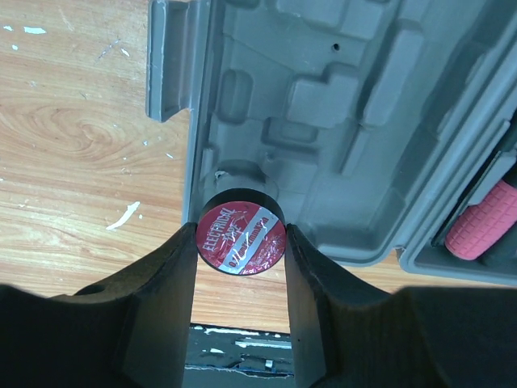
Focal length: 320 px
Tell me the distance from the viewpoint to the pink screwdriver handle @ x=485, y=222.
0.175 m
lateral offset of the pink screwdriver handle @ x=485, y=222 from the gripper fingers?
right 0.135 m
